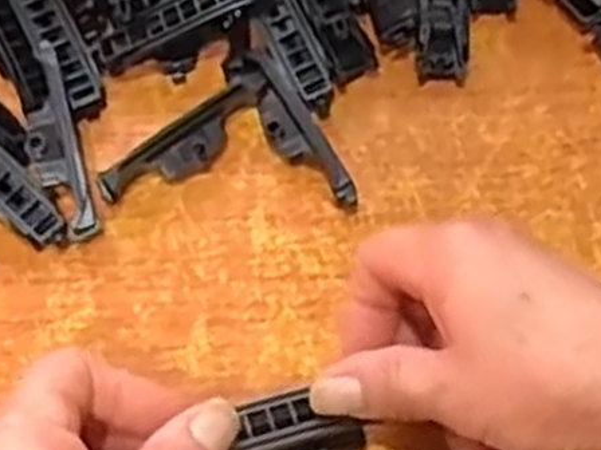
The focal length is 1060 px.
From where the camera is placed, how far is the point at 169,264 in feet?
1.351

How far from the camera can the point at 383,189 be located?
42.9cm

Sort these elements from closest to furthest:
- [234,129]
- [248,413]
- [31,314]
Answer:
[248,413] → [31,314] → [234,129]

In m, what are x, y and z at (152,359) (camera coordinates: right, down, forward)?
(-0.055, 0.050, 0.391)

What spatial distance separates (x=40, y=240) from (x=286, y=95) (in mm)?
113

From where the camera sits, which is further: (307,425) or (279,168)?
(279,168)

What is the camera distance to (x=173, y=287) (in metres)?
0.407

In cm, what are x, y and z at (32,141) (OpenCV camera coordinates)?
(-10.4, -3.3, 41.5)

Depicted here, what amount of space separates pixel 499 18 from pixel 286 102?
0.110 metres

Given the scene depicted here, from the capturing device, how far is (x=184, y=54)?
0.455 metres

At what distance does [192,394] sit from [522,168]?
16.3 cm

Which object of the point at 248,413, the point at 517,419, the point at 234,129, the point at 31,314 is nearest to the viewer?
the point at 517,419

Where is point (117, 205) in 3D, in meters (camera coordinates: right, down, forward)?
(-0.073, -0.008, 0.421)

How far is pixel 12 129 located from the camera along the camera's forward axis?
1.372 feet

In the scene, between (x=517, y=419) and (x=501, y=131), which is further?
(x=501, y=131)

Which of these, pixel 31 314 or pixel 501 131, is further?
pixel 501 131

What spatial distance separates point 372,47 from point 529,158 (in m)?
0.083

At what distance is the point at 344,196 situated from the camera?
16.40 inches

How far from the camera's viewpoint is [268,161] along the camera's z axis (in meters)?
0.433

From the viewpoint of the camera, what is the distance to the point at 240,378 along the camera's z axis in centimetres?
39.1

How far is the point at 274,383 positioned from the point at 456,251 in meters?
0.101

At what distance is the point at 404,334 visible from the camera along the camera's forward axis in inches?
14.74

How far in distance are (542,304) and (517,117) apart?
0.159 m
